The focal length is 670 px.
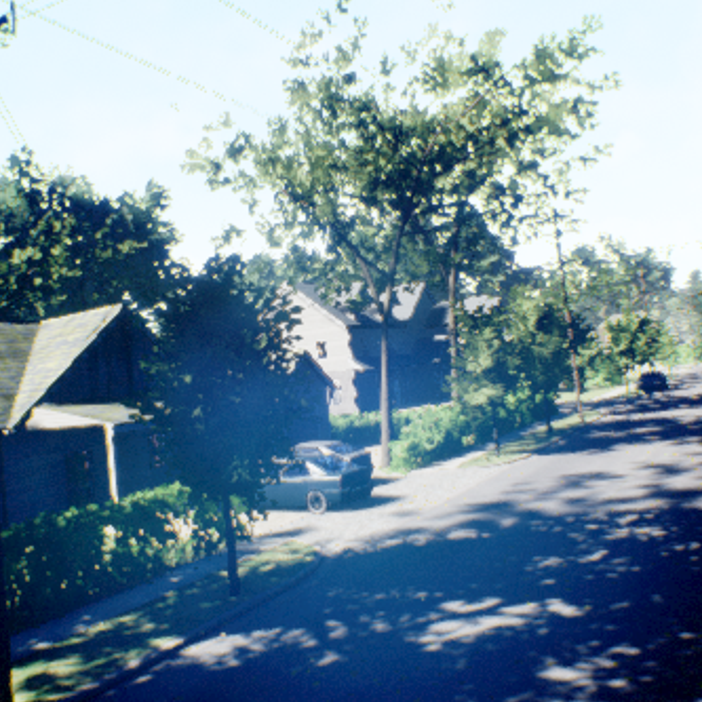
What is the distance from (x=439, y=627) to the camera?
34.3 ft

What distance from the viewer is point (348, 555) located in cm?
1503

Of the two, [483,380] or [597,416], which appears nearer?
[483,380]

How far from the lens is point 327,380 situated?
129 feet

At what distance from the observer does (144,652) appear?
10.2 meters

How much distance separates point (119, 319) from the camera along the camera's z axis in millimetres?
26686

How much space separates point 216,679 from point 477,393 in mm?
19371

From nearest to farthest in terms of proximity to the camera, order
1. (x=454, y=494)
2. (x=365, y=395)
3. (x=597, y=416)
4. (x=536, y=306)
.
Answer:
(x=454, y=494) < (x=536, y=306) < (x=597, y=416) < (x=365, y=395)

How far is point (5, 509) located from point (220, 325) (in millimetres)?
14422

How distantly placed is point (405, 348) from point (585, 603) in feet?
167

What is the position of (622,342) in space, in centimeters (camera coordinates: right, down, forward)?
(2161, -68, 5524)

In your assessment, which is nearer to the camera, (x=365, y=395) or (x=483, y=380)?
(x=483, y=380)

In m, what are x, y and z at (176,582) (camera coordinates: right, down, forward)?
(-3.64, 4.78, 13.85)

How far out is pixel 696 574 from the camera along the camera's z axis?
11806 millimetres

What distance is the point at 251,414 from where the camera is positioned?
11.9 m

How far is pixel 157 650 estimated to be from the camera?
33.8 feet

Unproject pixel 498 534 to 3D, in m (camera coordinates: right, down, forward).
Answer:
(3.30, 4.16, 15.62)

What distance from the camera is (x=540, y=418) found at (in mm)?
41665

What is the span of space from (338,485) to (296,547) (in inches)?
150

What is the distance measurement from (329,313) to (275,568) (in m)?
39.7

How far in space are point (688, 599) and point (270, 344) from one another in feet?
25.9

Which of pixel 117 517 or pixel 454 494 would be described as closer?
pixel 117 517

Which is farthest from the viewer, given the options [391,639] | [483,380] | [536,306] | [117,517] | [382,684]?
[536,306]
